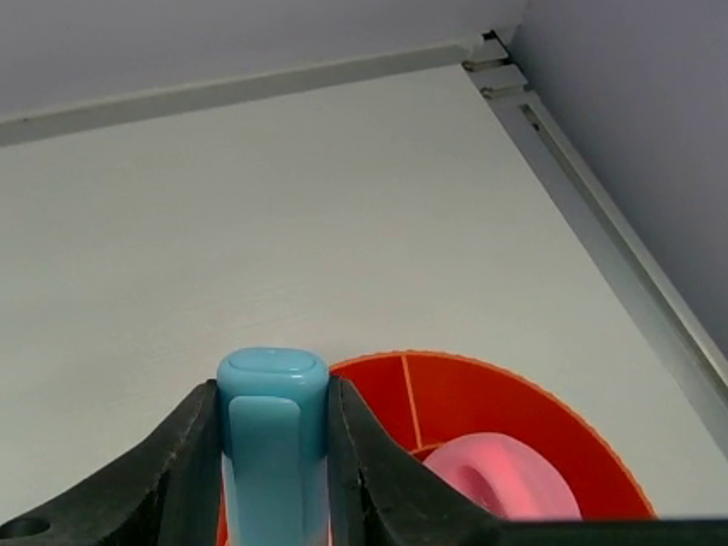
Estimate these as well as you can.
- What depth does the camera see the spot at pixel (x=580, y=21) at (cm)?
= 48.0
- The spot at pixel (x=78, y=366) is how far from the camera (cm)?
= 31.5
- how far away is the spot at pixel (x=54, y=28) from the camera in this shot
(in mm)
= 391
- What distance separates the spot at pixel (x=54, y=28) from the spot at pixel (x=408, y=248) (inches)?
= 9.6
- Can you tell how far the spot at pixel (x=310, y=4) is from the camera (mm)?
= 454
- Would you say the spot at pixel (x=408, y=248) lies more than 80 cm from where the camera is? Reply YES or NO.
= NO
